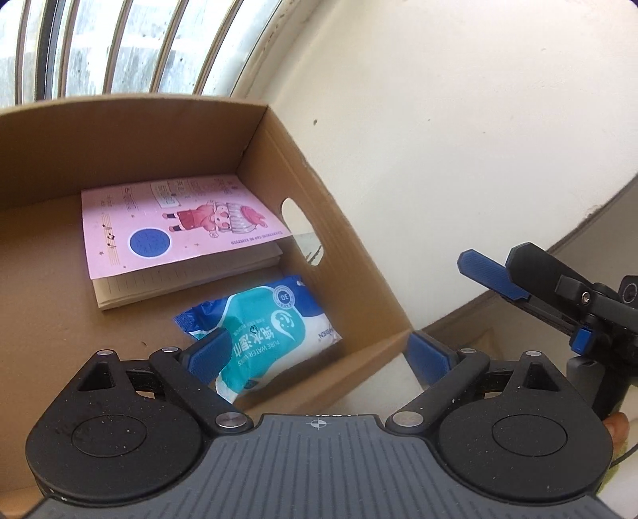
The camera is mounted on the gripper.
(1) farther from camera: the cream wall at 459,140 or point 415,314?
Solution: point 415,314
(2) Is point 503,198 further away from the camera than point 321,490? Answer yes or no.
Solution: yes
(3) What's the z-distance of point 396,91 from the camera?
Solution: about 18.6 inches
(4) I'd like to know which is nearer the camera: point 515,381 or point 293,489.
Solution: point 293,489
(5) Estimate the distance between the camera and point 349,185.
Solution: about 23.4 inches
(6) How long would a straight line from point 349,185 to the cream wall at 459,140 be?
Solution: about 9.7 inches
